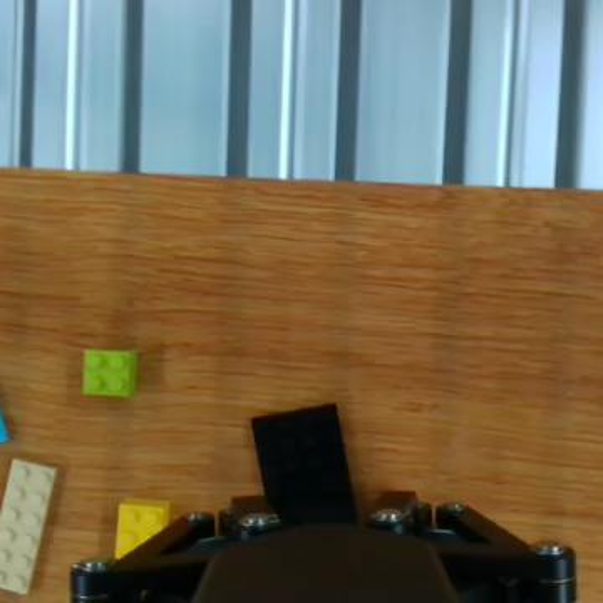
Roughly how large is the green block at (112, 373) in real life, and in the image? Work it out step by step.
Actual size ≈ 1.8 cm
Endpoints: (85, 372), (137, 374)
Apparent size = √((137 − 85)² + (374 − 372)²) = 52 px
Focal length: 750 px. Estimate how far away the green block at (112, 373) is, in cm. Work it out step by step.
Distance = focal length × actual size / apparent size = 750 × 1.8 / 52 = 26.0 cm
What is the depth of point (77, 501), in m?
0.284
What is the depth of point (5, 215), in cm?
28.3
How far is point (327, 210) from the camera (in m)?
0.278
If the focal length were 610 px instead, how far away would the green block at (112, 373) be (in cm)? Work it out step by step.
Distance = focal length × actual size / apparent size = 610 × 1.8 / 52 = 21.1 cm
